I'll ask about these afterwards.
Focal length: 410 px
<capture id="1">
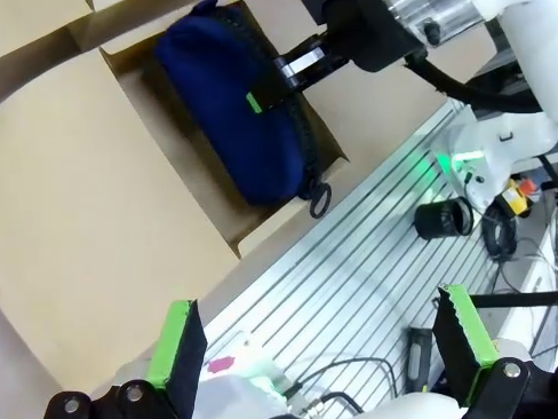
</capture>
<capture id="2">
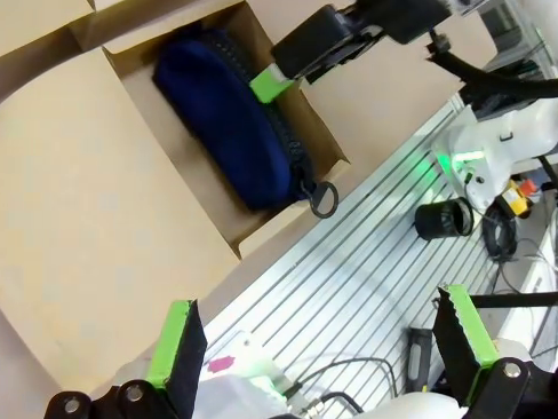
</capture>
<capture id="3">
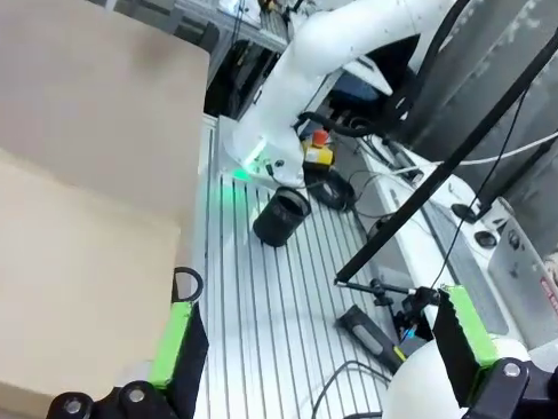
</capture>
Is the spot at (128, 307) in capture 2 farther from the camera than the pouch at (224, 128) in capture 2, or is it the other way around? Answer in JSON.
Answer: {"result": "pouch at (224, 128) in capture 2"}
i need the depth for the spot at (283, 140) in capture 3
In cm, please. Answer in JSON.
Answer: {"result_cm": 96.3}
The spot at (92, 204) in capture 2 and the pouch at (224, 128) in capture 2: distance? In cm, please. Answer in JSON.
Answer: {"result_cm": 17.5}
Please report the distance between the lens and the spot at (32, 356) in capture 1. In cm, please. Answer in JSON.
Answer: {"result_cm": 35.4}
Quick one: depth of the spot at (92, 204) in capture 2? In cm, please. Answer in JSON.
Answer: {"result_cm": 32.5}
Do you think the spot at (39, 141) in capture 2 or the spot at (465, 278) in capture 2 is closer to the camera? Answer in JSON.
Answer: {"result": "spot at (39, 141) in capture 2"}
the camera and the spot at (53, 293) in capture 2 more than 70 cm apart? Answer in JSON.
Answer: {"result": false}
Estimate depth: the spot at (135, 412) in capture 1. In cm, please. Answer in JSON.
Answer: {"result_cm": 8.7}
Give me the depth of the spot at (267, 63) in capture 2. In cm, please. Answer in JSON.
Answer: {"result_cm": 46.8}
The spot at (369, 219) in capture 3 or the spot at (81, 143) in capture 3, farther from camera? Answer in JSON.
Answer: {"result": "spot at (369, 219) in capture 3"}
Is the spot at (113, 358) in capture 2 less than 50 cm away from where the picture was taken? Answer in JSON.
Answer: {"result": true}
